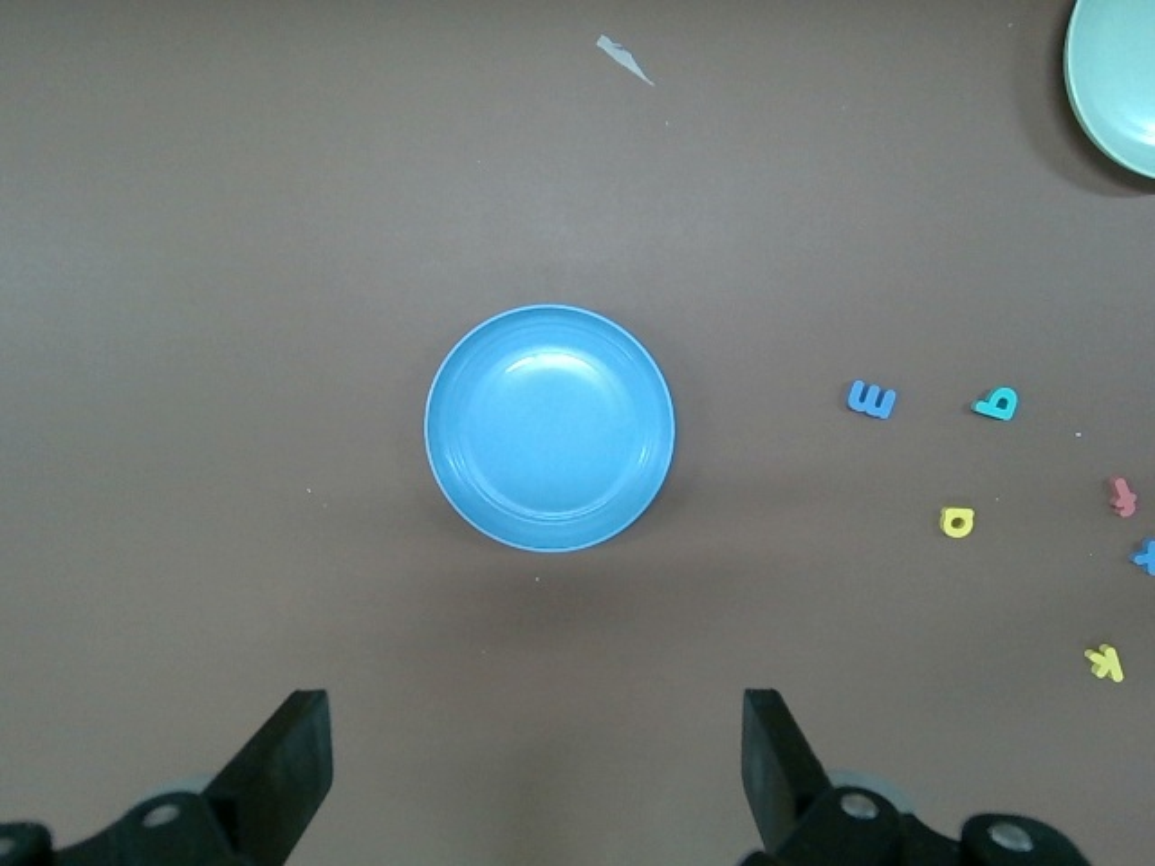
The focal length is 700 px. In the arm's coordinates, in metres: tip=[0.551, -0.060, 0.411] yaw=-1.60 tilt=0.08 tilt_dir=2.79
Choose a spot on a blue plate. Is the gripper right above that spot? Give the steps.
Blue plate: at (551, 406)
Going straight down, the gripper lands at: (584, 432)
Gap right in the image ≈ -0.027 m
Gap up in the image ≈ 0.021 m
Image right, in the arm's axes = (cos(yaw), sin(yaw)) = (cos(-1.60), sin(-1.60)) = (-0.029, -1.000)
Image up, in the arm's axes = (-sin(yaw), cos(yaw)) = (1.000, -0.029)
Move = gap right × image right + gap up × image up = -0.027 × (-0.029, -1.000) + 0.021 × (1.000, -0.029) = (0.022, 0.026) m
New position = tip + move = (0.551, -0.060) + (0.022, 0.026) = (0.573, -0.034) m
Distance to move = √(0.022² + 0.026²) = 0.034 m
Lined up (within 0.02 m)? 0.034 ≥ 0.02, so no
